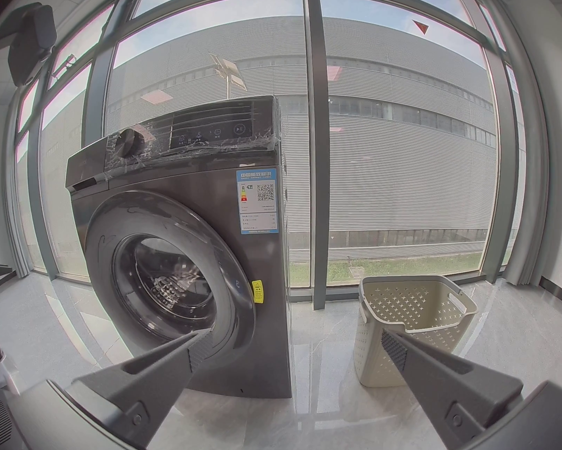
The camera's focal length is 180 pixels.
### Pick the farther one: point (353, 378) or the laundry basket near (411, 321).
laundry basket near (411, 321)

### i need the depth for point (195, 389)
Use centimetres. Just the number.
46.8

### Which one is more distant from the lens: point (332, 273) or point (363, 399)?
point (332, 273)

